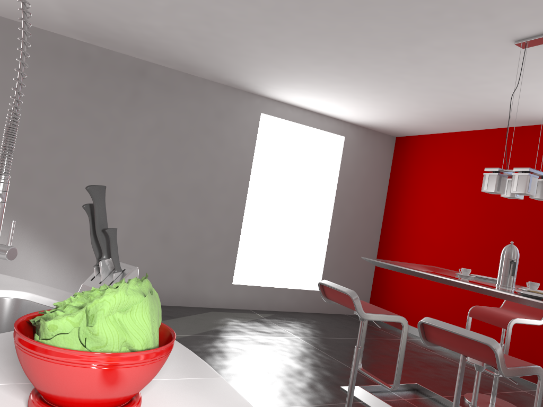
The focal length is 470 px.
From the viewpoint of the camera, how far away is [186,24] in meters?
3.78

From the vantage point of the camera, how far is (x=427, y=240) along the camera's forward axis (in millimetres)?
6002

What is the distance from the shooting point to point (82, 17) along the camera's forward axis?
4.01 m

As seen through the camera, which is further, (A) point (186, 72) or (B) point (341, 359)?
(A) point (186, 72)

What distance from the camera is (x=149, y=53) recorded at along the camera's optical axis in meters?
4.72

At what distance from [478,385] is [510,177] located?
1.53m

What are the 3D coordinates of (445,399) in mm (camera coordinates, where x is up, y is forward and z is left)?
(-1482, 3547, -1314)

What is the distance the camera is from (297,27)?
3.47 meters

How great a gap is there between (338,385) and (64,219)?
3.08 meters

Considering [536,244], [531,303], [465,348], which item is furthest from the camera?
[536,244]

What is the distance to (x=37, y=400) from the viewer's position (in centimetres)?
65

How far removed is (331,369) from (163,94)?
329 centimetres

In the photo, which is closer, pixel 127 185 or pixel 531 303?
pixel 531 303

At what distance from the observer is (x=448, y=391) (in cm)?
390

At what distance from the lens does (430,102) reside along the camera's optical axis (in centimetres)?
478

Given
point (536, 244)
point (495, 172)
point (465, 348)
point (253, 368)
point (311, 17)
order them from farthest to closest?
point (536, 244)
point (253, 368)
point (311, 17)
point (495, 172)
point (465, 348)

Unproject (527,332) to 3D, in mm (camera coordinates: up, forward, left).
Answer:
(-1289, 4715, -2571)

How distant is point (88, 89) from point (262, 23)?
2179 mm

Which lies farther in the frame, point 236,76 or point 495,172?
point 236,76

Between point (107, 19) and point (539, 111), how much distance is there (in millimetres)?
4045

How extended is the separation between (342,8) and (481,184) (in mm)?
3263

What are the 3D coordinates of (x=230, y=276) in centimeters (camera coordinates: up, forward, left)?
(-87, 564, 49)

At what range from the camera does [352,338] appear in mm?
5170
